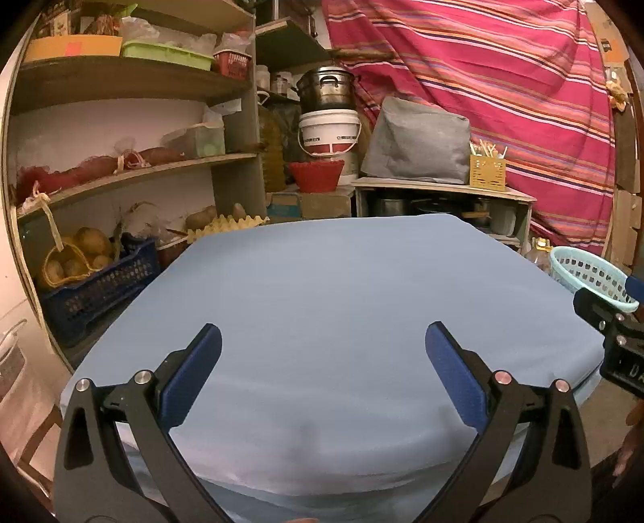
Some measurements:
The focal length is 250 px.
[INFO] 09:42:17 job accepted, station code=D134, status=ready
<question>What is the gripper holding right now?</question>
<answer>The gripper's jaws are open and not holding anything.</answer>
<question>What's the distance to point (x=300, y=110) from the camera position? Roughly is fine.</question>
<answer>1.15 m</answer>
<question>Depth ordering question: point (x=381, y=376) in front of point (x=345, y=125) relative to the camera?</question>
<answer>yes</answer>
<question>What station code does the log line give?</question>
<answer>D134</answer>
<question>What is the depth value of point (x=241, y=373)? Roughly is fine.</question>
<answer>0.21 m</answer>
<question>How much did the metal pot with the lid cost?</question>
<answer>Can't tell from the photo.</answer>
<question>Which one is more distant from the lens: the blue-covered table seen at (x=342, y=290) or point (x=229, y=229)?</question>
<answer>point (x=229, y=229)</answer>
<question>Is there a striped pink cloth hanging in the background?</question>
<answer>Yes, a pink striped cloth hangs at the back.</answer>
